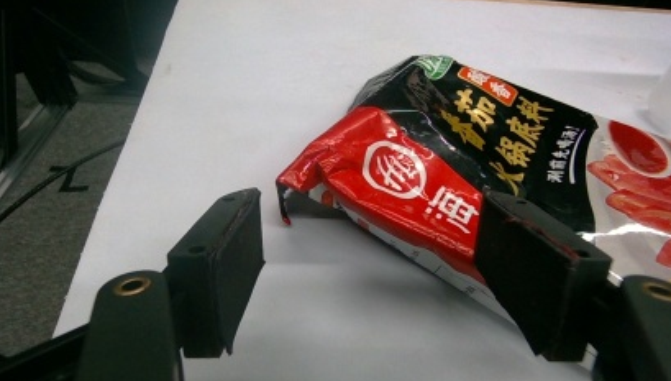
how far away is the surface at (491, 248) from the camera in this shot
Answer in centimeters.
Approximately 9.0 cm.

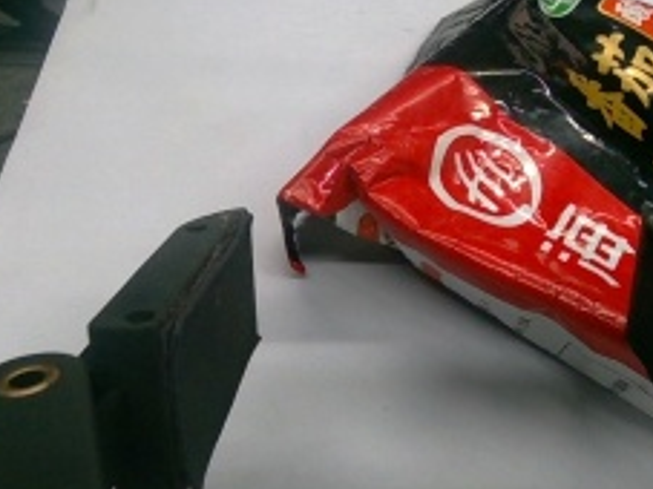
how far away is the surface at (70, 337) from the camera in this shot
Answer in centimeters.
Approximately 13.5 cm.

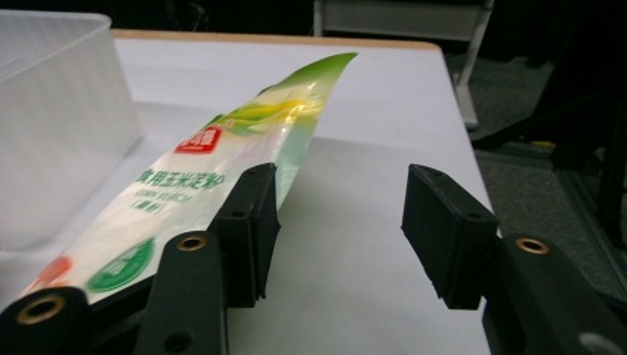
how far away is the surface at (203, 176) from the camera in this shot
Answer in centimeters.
Approximately 16.1 cm.

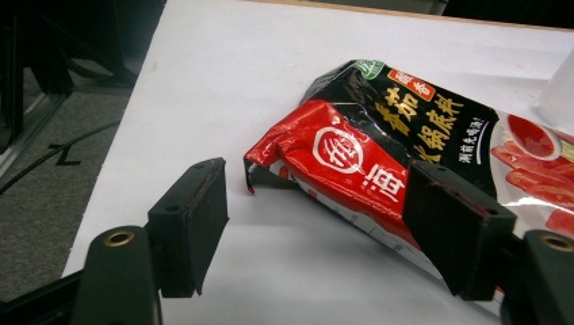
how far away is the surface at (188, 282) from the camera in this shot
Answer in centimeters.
Approximately 6.7 cm.

